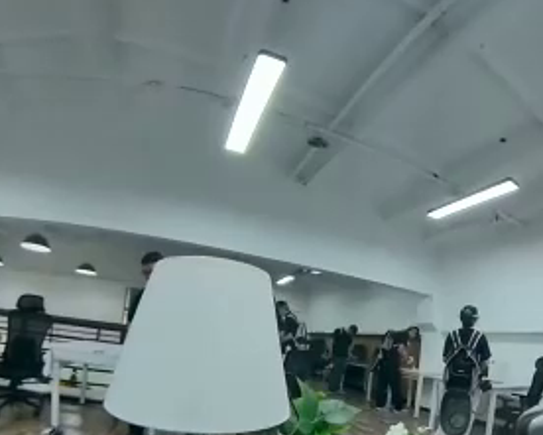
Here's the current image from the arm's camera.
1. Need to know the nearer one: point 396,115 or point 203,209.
point 396,115
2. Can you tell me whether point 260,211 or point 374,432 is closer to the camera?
point 374,432
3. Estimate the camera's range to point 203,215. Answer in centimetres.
392
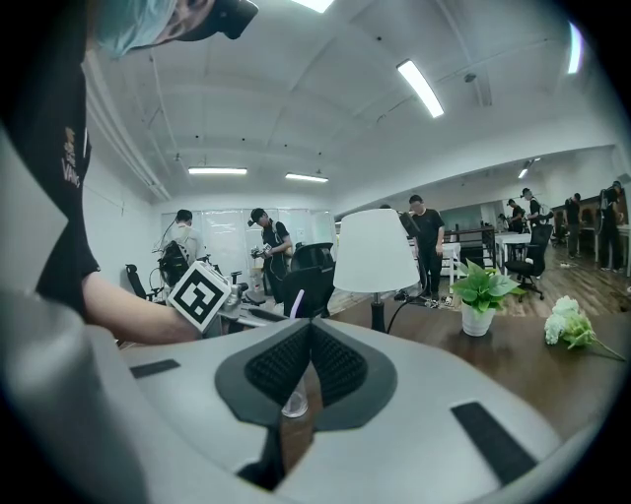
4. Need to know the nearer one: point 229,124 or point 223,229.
point 229,124
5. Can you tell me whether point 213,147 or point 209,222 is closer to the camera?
point 213,147
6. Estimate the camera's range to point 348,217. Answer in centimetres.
34
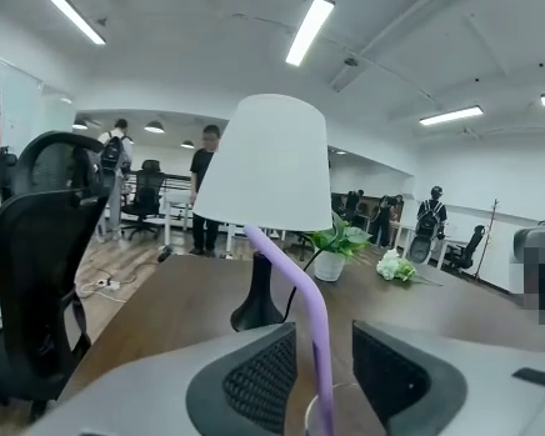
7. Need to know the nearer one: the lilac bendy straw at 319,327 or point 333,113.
lilac bendy straw at 319,327
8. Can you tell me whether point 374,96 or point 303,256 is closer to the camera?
point 303,256
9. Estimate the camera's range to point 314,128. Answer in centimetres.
25
